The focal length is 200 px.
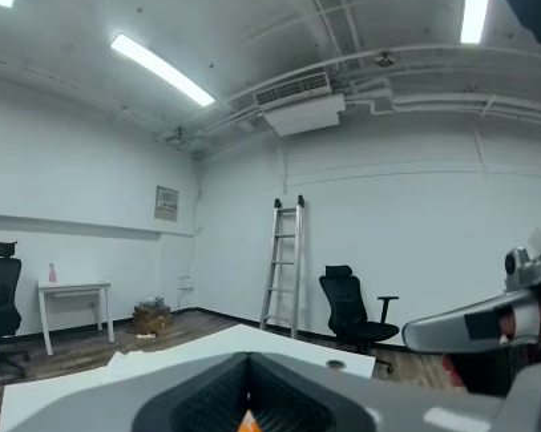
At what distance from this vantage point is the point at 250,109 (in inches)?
99.56

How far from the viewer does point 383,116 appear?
7.529 feet

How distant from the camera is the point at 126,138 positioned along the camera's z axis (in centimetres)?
230.3

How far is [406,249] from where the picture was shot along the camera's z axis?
1.92 meters

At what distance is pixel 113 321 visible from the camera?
1.83m

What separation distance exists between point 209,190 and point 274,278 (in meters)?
1.79

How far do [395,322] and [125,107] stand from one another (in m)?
3.84

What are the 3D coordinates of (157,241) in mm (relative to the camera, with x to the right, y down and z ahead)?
(-1623, 319, 2611)

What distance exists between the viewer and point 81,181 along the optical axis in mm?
1746

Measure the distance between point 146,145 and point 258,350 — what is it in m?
3.04

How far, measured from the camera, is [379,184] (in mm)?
2181

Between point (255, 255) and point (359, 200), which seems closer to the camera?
point (359, 200)

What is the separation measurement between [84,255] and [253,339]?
2327 millimetres

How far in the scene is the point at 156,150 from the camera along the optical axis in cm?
271.8

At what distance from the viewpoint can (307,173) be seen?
258.4 centimetres

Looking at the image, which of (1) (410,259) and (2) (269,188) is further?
(2) (269,188)

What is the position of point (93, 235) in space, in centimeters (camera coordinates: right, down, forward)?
(-205.9, 14.2, 184.0)

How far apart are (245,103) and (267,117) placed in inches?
21.31

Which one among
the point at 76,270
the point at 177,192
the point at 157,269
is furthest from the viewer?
the point at 177,192

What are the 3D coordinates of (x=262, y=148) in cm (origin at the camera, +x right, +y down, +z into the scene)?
(-10.4, -99.3, 295.7)

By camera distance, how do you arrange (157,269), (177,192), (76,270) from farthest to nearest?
1. (177,192)
2. (157,269)
3. (76,270)

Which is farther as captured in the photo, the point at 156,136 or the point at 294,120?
the point at 156,136

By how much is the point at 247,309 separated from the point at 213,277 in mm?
754
